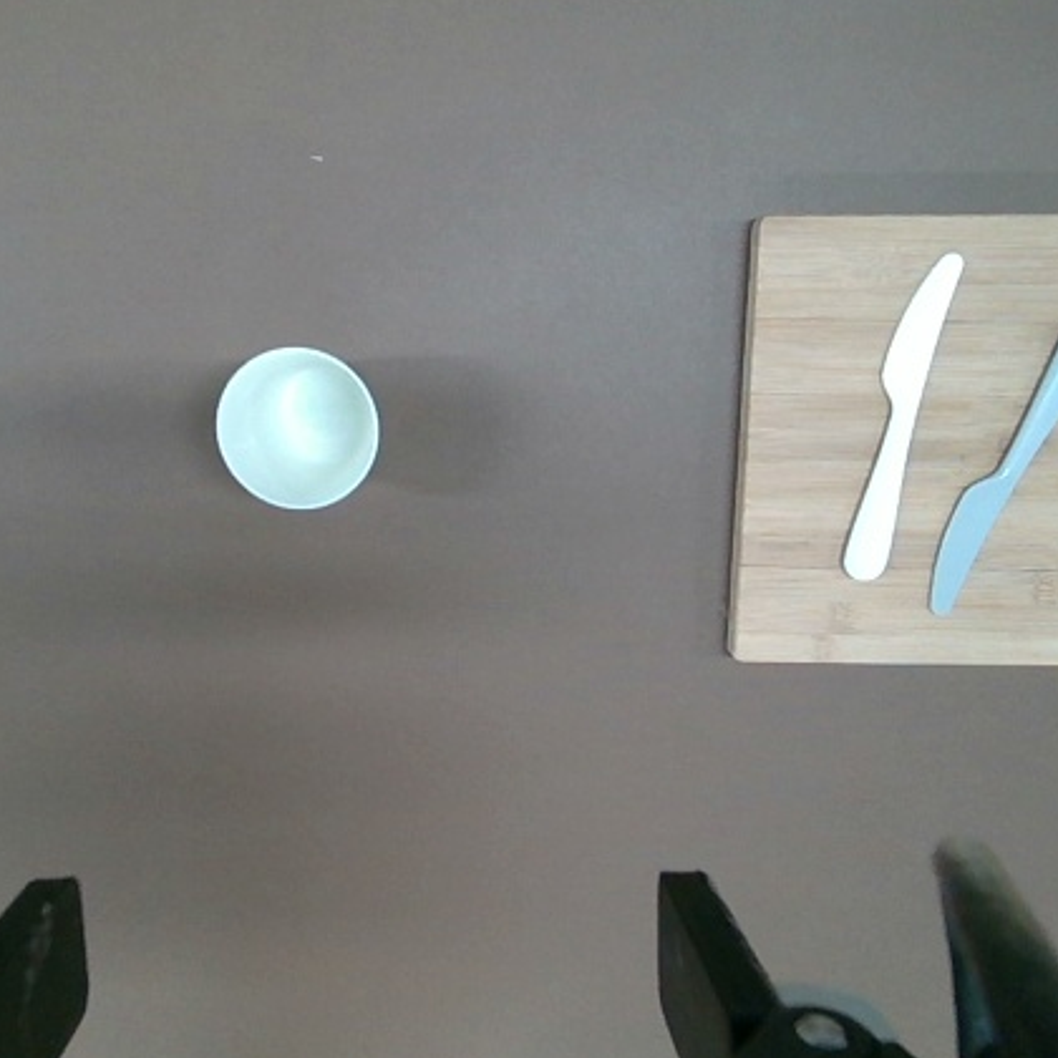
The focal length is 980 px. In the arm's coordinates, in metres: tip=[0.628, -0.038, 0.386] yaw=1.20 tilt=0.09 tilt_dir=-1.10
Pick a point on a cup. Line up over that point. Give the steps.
Cup: at (295, 416)
Where the gripper would land: (449, 513)
Gap right in the picture: about -0.084 m
Gap up in the picture: about 0.055 m
Picture right, in the arm's axes = (cos(yaw), sin(yaw)) = (cos(1.20), sin(1.20)) = (0.362, 0.932)
Picture up, in the arm's axes = (-sin(yaw), cos(yaw)) = (-0.932, 0.362)
Move = gap right * picture right + gap up * picture up = -0.084 * (0.362, 0.932) + 0.055 * (-0.932, 0.362) = (-0.082, -0.058) m
Goal = tip + move = (0.628, -0.038) + (-0.082, -0.058) = (0.546, -0.096) m
Distance to move = sqrt((-0.082)^2 + (-0.058)^2) = 0.100 m
Lined up before the move (within 0.02 m)? 0.100 >= 0.02, so no
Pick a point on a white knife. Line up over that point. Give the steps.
White knife: at (908, 366)
Where the gripper would land: (449, 513)
Gap right in the picture: about 0.239 m
Gap up in the picture: about 0.078 m
Picture right, in the arm's axes = (cos(yaw), sin(yaw)) = (cos(1.20), sin(1.20)) = (0.362, 0.932)
Picture up, in the arm's axes = (-sin(yaw), cos(yaw)) = (-0.932, 0.362)
Move = gap right * picture right + gap up * picture up = 0.239 * (0.362, 0.932) + 0.078 * (-0.932, 0.362) = (0.014, 0.251) m
Goal = tip + move = (0.628, -0.038) + (0.014, 0.251) = (0.642, 0.213) m
Distance to move = sqrt(0.014^2 + 0.251^2) = 0.251 m
Lined up before the move (within 0.02 m)? 0.251 >= 0.02, so no
